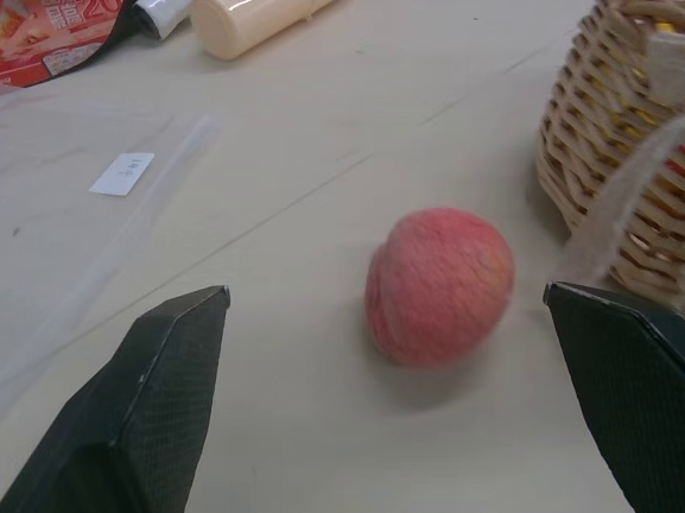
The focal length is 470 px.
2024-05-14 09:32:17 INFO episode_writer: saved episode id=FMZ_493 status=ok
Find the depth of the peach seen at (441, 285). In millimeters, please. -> 173
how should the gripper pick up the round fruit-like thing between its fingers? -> gently, with a light squeeze
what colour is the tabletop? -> off-white
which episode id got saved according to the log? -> FMZ_493
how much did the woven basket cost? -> I can't tell the basket's price from a photo.
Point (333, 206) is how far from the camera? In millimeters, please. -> 276
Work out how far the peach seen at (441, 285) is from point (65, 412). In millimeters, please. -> 135
